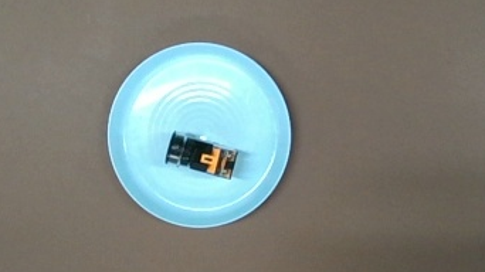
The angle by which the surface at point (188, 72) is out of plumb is 83 degrees.
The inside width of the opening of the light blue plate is 6.8 inches.
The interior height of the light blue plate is 0.5 inches.
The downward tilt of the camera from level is 85 degrees.
